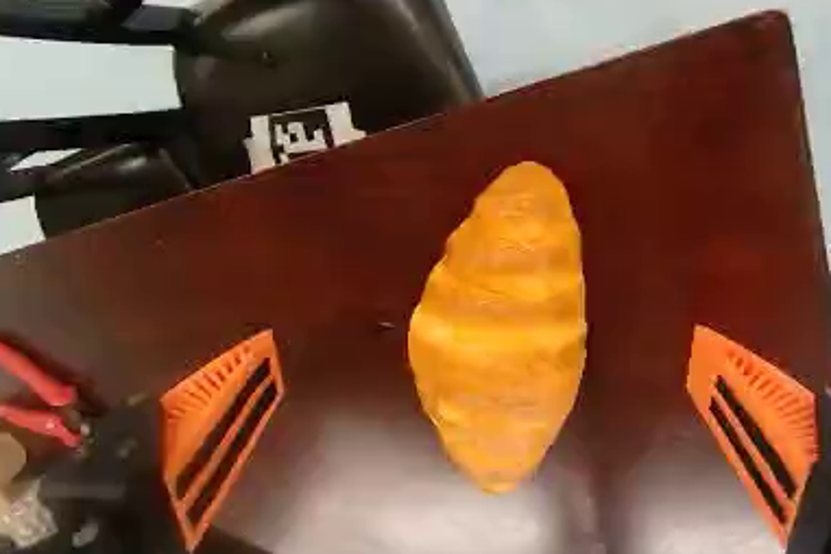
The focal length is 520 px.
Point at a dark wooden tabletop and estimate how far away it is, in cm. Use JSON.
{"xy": [705, 155], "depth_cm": 17.0}
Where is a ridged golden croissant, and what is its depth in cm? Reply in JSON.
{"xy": [504, 273], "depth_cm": 17.2}
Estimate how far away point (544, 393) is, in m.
0.18
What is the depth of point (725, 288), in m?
0.18
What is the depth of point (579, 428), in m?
0.23
